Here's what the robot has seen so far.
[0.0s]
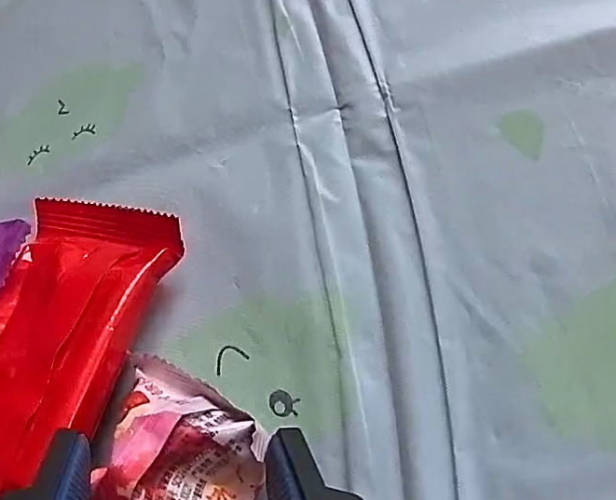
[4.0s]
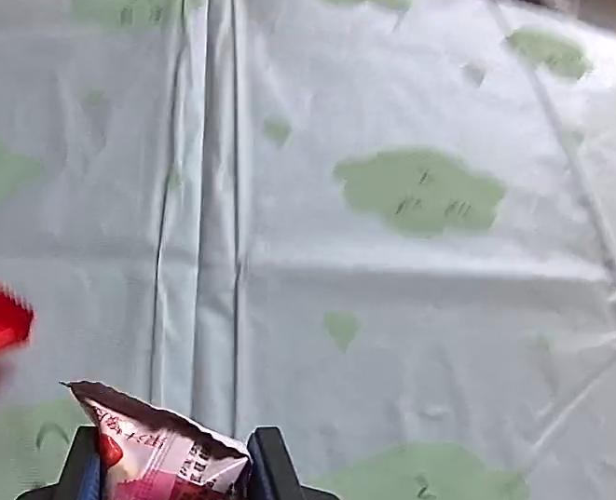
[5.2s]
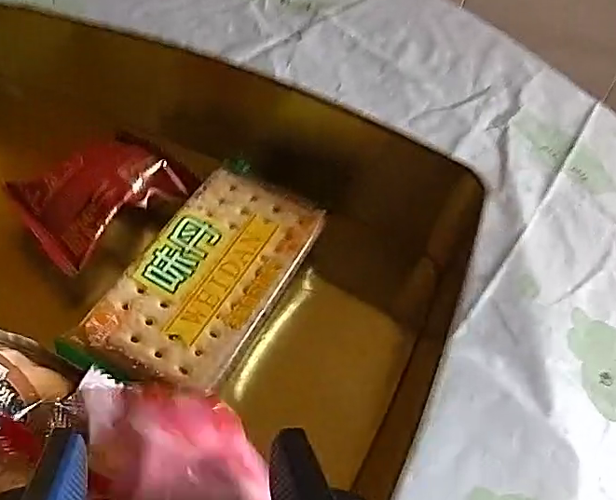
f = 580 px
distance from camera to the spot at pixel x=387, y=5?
The spot at pixel x=387, y=5 lies at roughly 360 mm from the camera.
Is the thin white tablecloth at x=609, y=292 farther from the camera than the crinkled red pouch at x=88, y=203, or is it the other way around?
Of the thin white tablecloth at x=609, y=292 and the crinkled red pouch at x=88, y=203, the one with the larger depth is the thin white tablecloth.
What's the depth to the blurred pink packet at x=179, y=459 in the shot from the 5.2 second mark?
Along the camera's viewing axis, the blurred pink packet at x=179, y=459 in the shot from the 5.2 second mark is 128 mm out.
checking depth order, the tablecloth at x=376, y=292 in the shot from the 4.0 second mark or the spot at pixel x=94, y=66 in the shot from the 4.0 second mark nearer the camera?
From the camera's viewpoint, the closer of the tablecloth at x=376, y=292 in the shot from the 4.0 second mark and the spot at pixel x=94, y=66 in the shot from the 4.0 second mark is the tablecloth at x=376, y=292 in the shot from the 4.0 second mark.
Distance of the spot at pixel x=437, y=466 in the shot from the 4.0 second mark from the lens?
The z-distance from the camera to the spot at pixel x=437, y=466 in the shot from the 4.0 second mark is 162 mm.
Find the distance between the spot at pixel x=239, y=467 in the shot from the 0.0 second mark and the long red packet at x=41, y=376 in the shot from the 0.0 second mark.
A string stretched from the spot at pixel x=239, y=467 in the shot from the 0.0 second mark to the long red packet at x=41, y=376 in the shot from the 0.0 second mark would measure 56 mm.
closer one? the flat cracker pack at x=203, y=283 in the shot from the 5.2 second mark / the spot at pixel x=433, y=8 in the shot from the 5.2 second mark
Between the flat cracker pack at x=203, y=283 in the shot from the 5.2 second mark and the spot at pixel x=433, y=8 in the shot from the 5.2 second mark, the lens is nearest to the flat cracker pack at x=203, y=283 in the shot from the 5.2 second mark.
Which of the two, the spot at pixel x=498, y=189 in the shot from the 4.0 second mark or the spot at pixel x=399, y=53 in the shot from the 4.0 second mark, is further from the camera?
As for the spot at pixel x=498, y=189 in the shot from the 4.0 second mark and the spot at pixel x=399, y=53 in the shot from the 4.0 second mark, the farther away is the spot at pixel x=399, y=53 in the shot from the 4.0 second mark.
